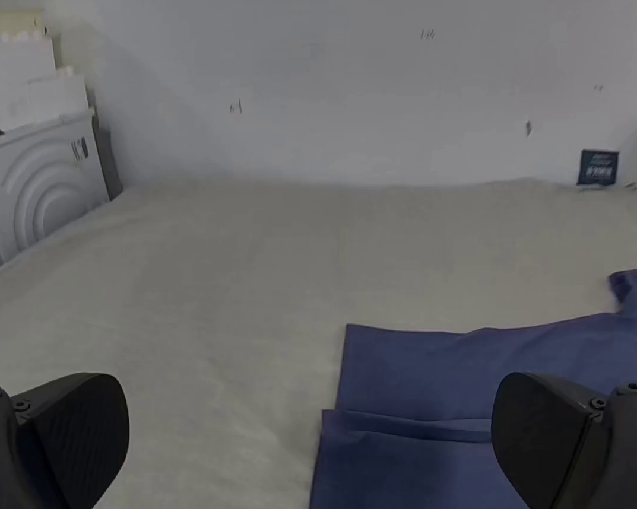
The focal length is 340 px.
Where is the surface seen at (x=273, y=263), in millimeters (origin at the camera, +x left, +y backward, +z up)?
(84, -636, -17)

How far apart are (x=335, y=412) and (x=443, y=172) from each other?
2.927 feet

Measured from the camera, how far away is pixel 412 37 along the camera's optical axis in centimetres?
83.1

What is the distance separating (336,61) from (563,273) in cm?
84.6

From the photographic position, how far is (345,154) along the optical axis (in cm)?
106.3

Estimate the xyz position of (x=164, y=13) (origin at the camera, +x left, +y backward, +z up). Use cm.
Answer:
(55.6, -90.1, 84.3)

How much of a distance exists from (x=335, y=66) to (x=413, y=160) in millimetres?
390

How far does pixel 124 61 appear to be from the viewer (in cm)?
101.7

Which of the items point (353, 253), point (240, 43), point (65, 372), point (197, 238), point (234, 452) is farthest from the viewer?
point (240, 43)

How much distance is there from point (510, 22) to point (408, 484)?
1134 mm

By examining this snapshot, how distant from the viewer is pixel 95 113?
115.0cm

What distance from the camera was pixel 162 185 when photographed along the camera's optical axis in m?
1.14

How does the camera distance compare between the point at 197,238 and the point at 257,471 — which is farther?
the point at 197,238

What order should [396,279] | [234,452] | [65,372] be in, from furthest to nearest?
[396,279]
[65,372]
[234,452]

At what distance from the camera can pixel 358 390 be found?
0.38 metres

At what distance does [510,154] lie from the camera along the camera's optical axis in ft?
3.11

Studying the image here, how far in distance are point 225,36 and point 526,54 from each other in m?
0.98

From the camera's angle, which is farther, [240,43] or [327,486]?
[240,43]

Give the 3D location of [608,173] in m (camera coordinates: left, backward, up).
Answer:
(-1.036, -0.884, 0.247)

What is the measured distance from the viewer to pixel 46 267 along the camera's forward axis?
63.7 centimetres

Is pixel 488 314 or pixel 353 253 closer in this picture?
pixel 488 314

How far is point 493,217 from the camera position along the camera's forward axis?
740 mm

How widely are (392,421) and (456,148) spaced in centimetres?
90.1
